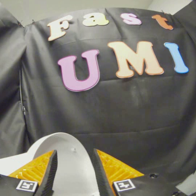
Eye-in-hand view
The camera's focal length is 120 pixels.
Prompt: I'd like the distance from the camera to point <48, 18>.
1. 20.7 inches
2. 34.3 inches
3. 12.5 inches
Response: 2.

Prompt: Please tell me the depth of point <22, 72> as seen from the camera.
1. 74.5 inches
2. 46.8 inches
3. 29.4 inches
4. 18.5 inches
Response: 3.

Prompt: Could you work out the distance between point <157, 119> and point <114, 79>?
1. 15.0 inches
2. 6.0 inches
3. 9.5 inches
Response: 1.

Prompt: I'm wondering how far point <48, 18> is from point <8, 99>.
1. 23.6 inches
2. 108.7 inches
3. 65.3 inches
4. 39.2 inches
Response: 4.

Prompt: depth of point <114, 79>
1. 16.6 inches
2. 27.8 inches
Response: 2.

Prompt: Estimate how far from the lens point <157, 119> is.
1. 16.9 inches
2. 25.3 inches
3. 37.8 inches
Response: 2.

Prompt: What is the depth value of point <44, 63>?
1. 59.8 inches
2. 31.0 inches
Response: 2.

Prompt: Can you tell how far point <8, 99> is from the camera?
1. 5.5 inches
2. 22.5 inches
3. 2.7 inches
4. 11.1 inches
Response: 2.

